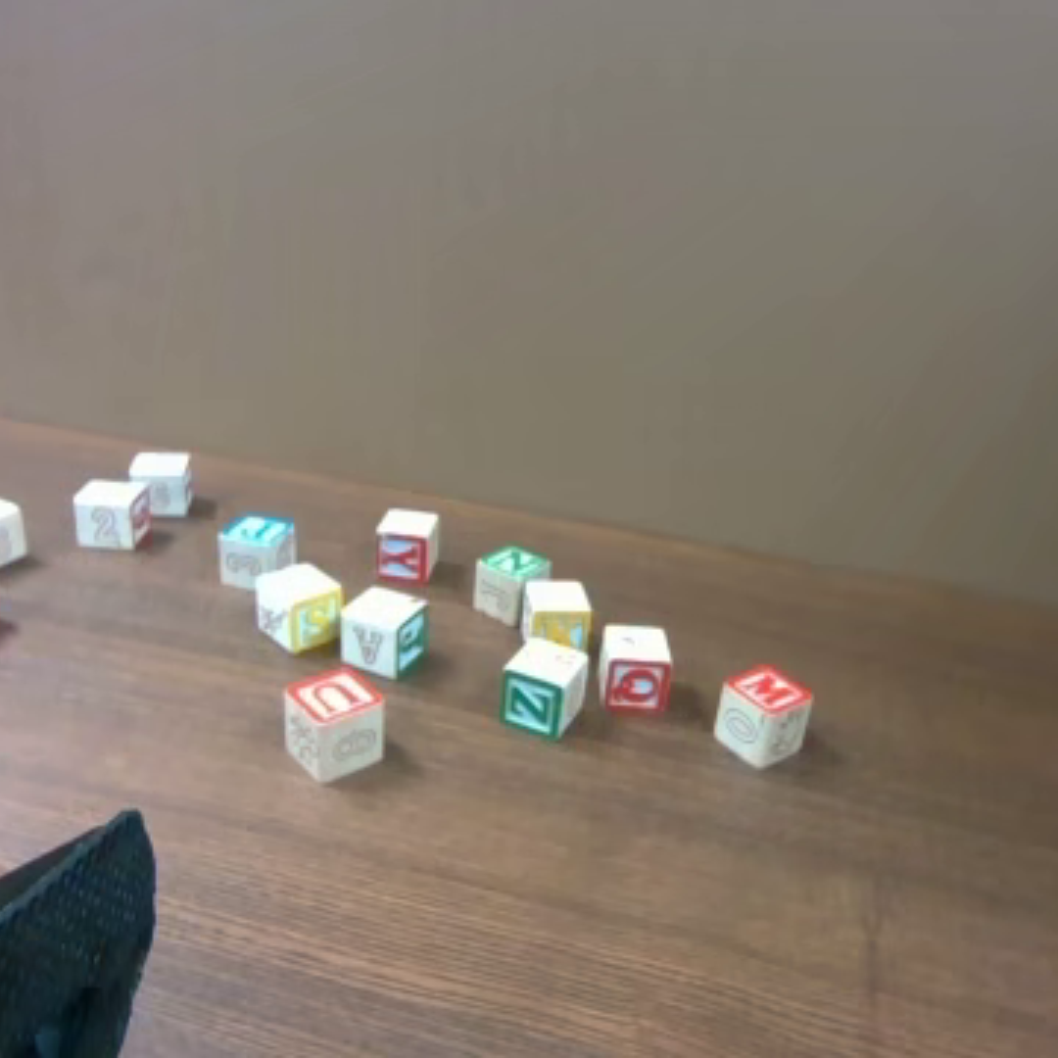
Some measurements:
[request] Width of the cubes please. Measure in inches.
[reply] 1.5 in
[request] Estimate depth: the cubes. Measure in inches.
[reply] 14.8 in
